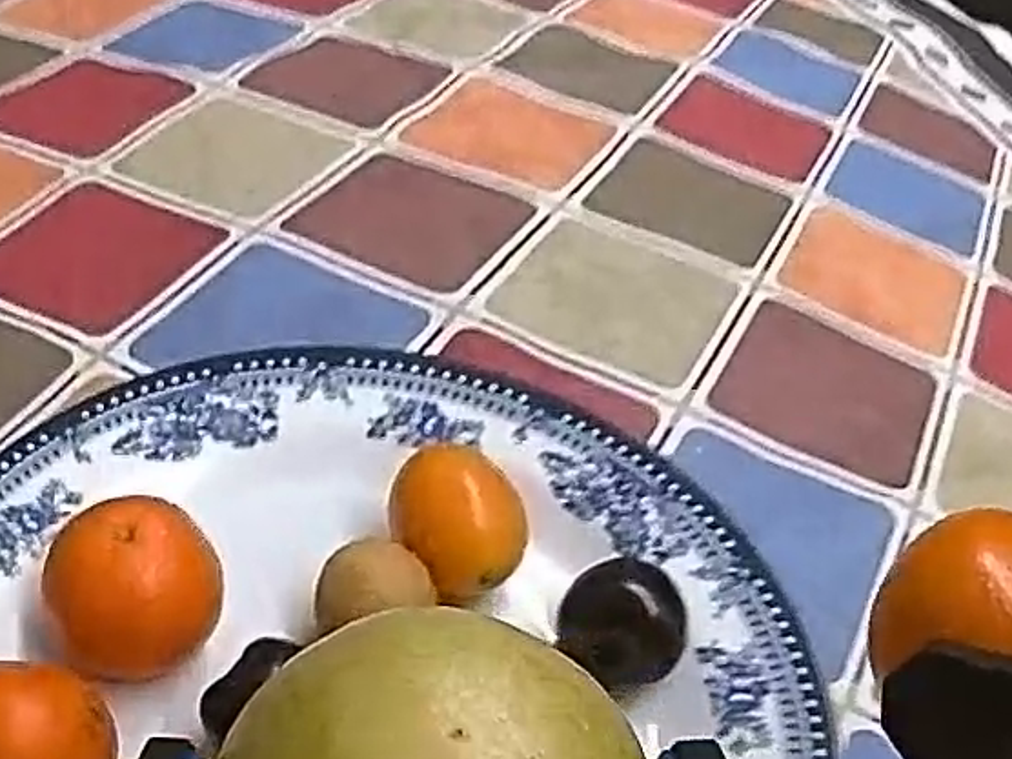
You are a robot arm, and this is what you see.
1. If you set aside whichever of the small orange @ x=133, y=570 and the larger orange @ x=983, y=579 is farther from the camera, is the small orange @ x=133, y=570 what remains?
no
2. If you number the objects in this photo along a horizontal line so that the small orange @ x=133, y=570 gets a larger number than the larger orange @ x=983, y=579, do you start counting from the left or right?
right
3. If you cut the photo vertically between the small orange @ x=133, y=570 and the larger orange @ x=983, y=579, would the larger orange @ x=983, y=579 be on the right-hand piece?
yes
4. If the camera may only move in a straight line, which of the small orange @ x=133, y=570 or the larger orange @ x=983, y=579 is the longer trip to bump?
the small orange
